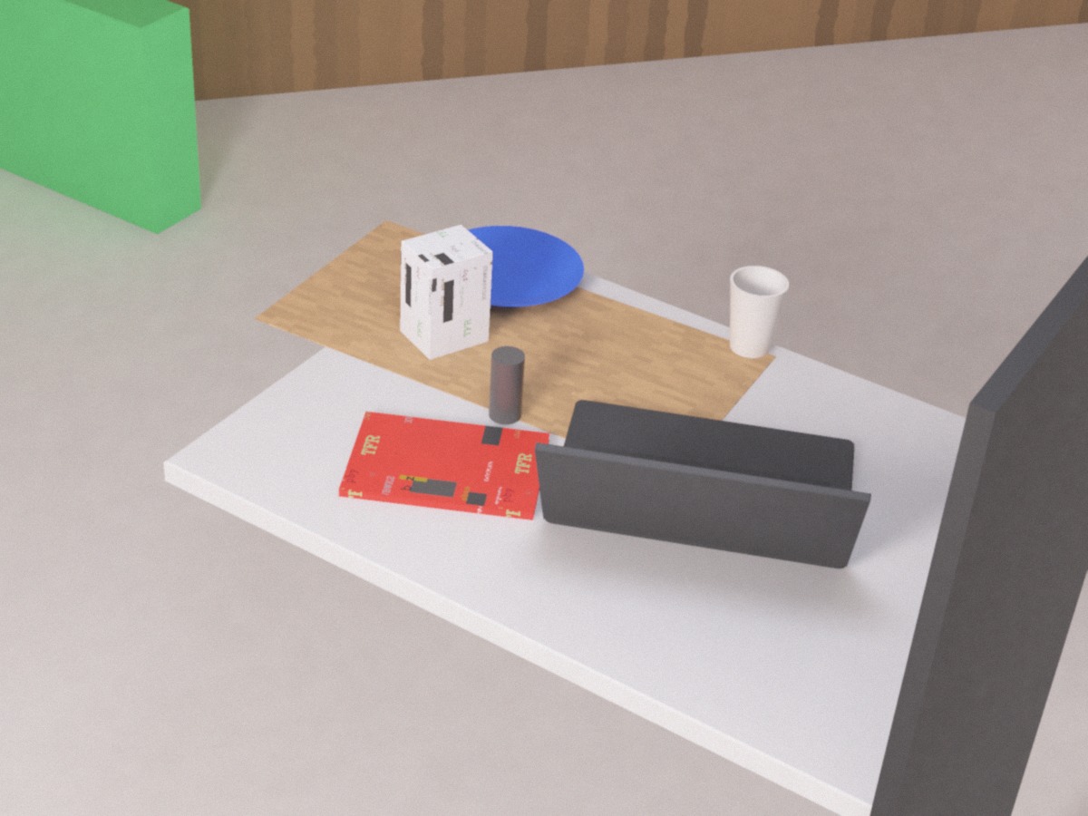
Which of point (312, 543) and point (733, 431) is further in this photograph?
point (733, 431)

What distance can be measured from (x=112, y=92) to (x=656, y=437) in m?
2.157

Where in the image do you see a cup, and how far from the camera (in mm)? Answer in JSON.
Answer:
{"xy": [755, 309], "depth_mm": 2061}

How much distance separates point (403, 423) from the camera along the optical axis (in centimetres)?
195.2

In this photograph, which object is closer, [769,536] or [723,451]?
[769,536]

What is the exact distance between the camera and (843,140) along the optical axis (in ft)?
14.488

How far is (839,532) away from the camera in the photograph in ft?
5.636

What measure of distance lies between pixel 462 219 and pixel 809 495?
2446 millimetres

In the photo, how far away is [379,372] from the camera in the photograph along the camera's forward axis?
204.6cm

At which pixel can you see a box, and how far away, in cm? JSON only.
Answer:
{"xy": [445, 291], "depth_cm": 202.5}

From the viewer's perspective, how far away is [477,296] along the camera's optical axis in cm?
205.7

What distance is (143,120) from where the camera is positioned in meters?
3.717

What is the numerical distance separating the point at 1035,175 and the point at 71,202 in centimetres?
225.7

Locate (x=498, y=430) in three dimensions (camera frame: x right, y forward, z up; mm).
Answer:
(-50, 1953, -24)

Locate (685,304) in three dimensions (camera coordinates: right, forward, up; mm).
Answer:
(297, 3771, 218)

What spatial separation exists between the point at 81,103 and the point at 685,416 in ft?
7.339

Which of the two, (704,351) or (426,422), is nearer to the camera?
(426,422)

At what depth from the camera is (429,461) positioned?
1.902m

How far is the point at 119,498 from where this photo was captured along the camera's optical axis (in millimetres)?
3152
